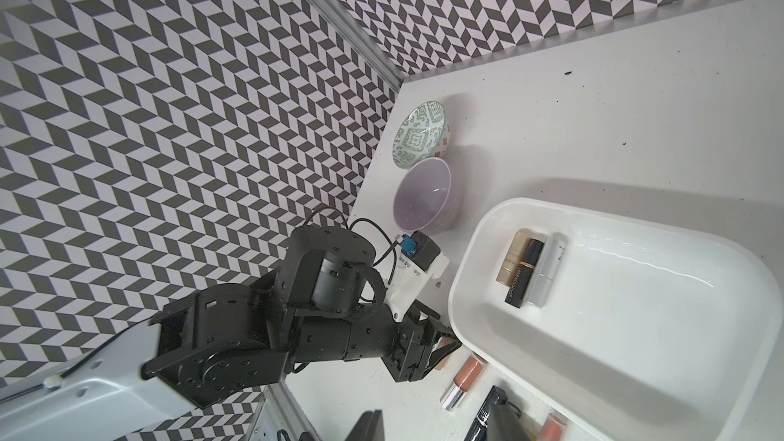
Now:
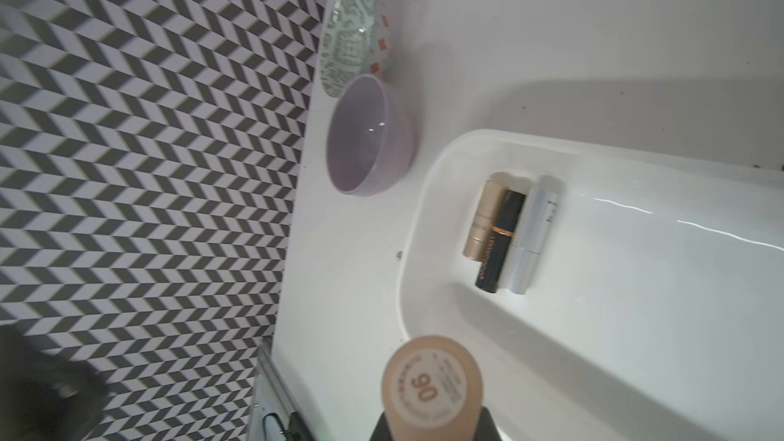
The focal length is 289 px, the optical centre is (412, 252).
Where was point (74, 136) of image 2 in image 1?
[197, 165]
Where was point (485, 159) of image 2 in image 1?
[516, 218]
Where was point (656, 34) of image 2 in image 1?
[620, 161]
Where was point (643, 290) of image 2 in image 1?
[621, 303]
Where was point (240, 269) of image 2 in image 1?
hidden
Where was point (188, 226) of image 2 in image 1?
[249, 248]
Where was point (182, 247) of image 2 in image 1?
[239, 265]
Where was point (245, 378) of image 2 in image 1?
[250, 402]
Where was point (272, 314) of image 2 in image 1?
hidden
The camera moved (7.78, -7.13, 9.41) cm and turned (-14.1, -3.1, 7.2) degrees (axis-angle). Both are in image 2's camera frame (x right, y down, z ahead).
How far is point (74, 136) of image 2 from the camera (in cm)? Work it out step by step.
Same point in image 1: (197, 165)
Lens distortion: small
Without the rotation = (197, 165) rotated by (14.1, 3.1, -7.2) degrees = (187, 115)
Parallax in x = 187 - 74 = 113 px
Pixels from centre = 187 - 412 = -225 px
Depth = (focal length * move right - pixels from centre * move ahead) / parallax = (289 * 7.78 - (-225) * 9.41) / 113 = (2248.42 - (-2117.25)) / 113 = 4365.67 / 113 = 38.6 cm
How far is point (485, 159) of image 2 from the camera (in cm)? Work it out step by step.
Same point in image 1: (516, 218)
Lens distortion: small
Without the rotation = (516, 218) rotated by (14.1, 3.1, -7.2) degrees = (532, 125)
Parallax in x = 532 - 485 = 47 px
Pixels from centre = 532 - 412 = 120 px
Depth = (focal length * move right - pixels from centre * move ahead) / parallax = (289 * 7.78 - 120 * 9.41) / 47 = (2248.42 - 1129.2) / 47 = 1119.22 / 47 = 23.8 cm
